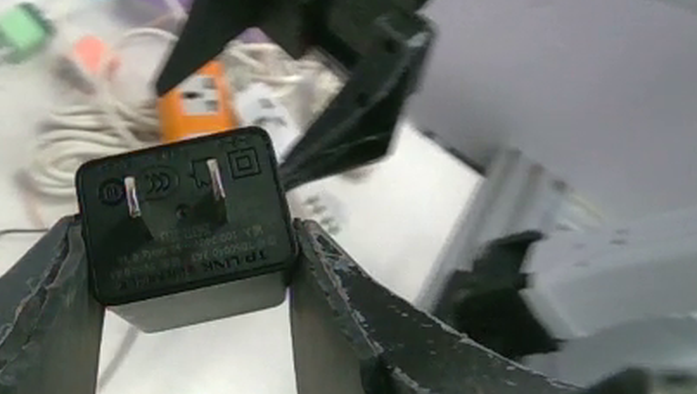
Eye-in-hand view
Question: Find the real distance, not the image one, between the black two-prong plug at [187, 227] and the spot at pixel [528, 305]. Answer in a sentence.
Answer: Measured point to point, the black two-prong plug at [187, 227] and the spot at pixel [528, 305] are 45.1 centimetres apart.

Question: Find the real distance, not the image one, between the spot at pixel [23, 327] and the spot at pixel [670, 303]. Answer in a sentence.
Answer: Measured point to point, the spot at pixel [23, 327] and the spot at pixel [670, 303] are 47.6 centimetres apart.

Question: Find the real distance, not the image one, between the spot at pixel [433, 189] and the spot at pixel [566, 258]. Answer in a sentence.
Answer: Measured point to point, the spot at pixel [433, 189] and the spot at pixel [566, 258] are 29.6 centimetres apart.

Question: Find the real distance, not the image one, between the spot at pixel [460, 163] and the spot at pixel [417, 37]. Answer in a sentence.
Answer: Measured point to point, the spot at pixel [460, 163] and the spot at pixel [417, 37] are 53.5 centimetres apart.

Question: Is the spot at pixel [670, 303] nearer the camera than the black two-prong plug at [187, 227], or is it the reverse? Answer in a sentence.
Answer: Looking at the spot at pixel [670, 303] and the black two-prong plug at [187, 227], what sits nearer the lens is the black two-prong plug at [187, 227].

